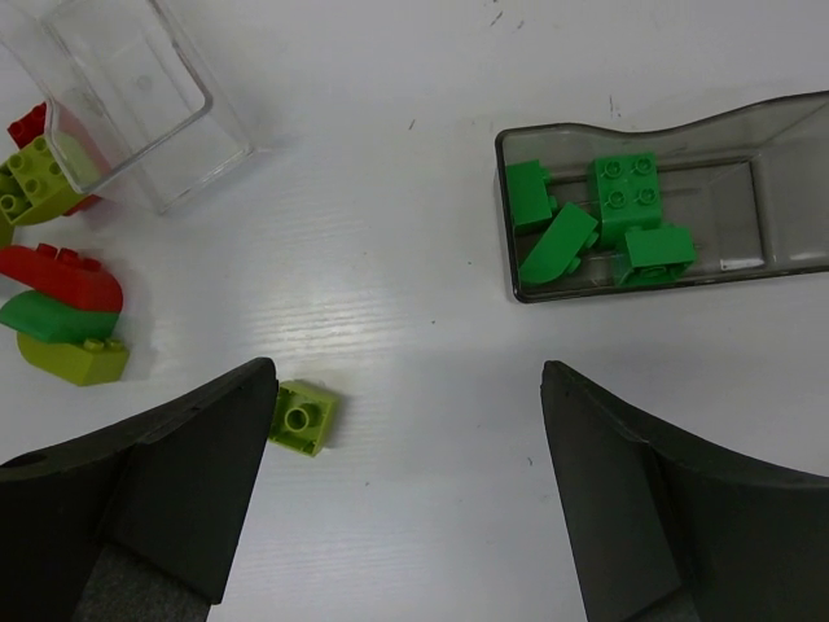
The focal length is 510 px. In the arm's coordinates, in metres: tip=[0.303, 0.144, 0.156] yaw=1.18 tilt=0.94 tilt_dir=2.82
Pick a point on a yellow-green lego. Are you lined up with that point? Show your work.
Yellow-green lego: at (302, 417)
Spot straight below the gripper: (440, 357)
Error right in the picture ≈ -0.077 m
Error up in the picture ≈ -0.033 m
Picture right, in the arm's axes = (cos(yaw), sin(yaw)) = (cos(1.18), sin(1.18)) = (0.381, 0.925)
Picture up, in the arm's axes = (-sin(yaw), cos(yaw)) = (-0.925, 0.381)
Move = error right × picture right + error up × picture up = -0.077 × (0.381, 0.925) + (-0.033) × (-0.925, 0.381) = (0.001, -0.084) m
New position = tip + move = (0.303, 0.144) + (0.001, -0.084) = (0.304, 0.060) m
Length of the move = √(0.001² + (-0.084)²) = 0.084 m
Lined up (within 0.02 m)? 0.084 ≥ 0.02, so no
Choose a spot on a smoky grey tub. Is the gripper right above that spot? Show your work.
Smoky grey tub: at (777, 125)
Spot straight below the gripper: (440, 357)
Error right in the picture ≈ 0.177 m
Error up in the picture ≈ 0.122 m
Picture right, in the arm's axes = (cos(yaw), sin(yaw)) = (cos(1.18), sin(1.18)) = (0.381, 0.925)
Picture up, in the arm's axes = (-sin(yaw), cos(yaw)) = (-0.925, 0.381)
Move = error right × picture right + error up × picture up = 0.177 × (0.381, 0.925) + 0.122 × (-0.925, 0.381) = (-0.045, 0.210) m
New position = tip + move = (0.303, 0.144) + (-0.045, 0.210) = (0.258, 0.354) m
Length of the move = √((-0.045)² + 0.210²) = 0.215 m
Lined up (within 0.02 m)? 0.215 ≥ 0.02, so no
